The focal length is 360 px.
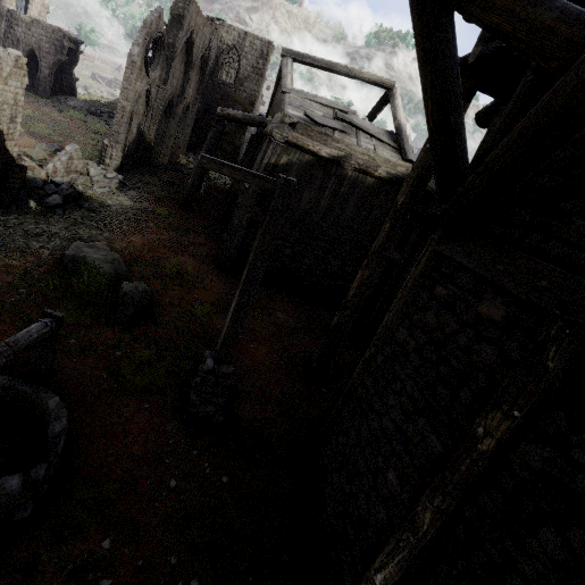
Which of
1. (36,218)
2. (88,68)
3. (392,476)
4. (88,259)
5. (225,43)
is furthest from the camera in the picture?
(88,68)

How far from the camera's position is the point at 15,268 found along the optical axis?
27.8ft

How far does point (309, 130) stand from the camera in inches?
462

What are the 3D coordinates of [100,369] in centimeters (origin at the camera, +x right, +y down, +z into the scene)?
(-379, 150, 710)

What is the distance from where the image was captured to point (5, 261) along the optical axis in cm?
858

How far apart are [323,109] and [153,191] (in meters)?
8.95

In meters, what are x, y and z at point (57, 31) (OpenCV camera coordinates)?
(-20.57, -22.89, 28.96)

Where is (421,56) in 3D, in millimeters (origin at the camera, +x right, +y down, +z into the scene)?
(1593, -2930, 4364)

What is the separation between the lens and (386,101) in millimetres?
16012

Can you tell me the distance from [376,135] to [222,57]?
23.3m

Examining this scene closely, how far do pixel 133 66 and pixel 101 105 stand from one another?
92.0ft

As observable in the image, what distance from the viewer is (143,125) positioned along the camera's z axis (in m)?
19.3

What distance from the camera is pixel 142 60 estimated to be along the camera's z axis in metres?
16.3

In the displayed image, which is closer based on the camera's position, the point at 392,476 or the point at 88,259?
the point at 392,476

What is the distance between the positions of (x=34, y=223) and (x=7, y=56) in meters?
4.55

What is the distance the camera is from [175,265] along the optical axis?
1122 cm

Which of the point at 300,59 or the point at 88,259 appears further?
the point at 300,59

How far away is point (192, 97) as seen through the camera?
1019 inches

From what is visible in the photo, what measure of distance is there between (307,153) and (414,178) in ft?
18.8

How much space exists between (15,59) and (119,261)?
6286 mm

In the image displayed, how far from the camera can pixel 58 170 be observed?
522 inches

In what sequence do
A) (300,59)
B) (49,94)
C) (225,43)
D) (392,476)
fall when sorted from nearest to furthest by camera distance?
1. (392,476)
2. (300,59)
3. (225,43)
4. (49,94)

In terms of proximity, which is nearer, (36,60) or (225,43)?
(225,43)
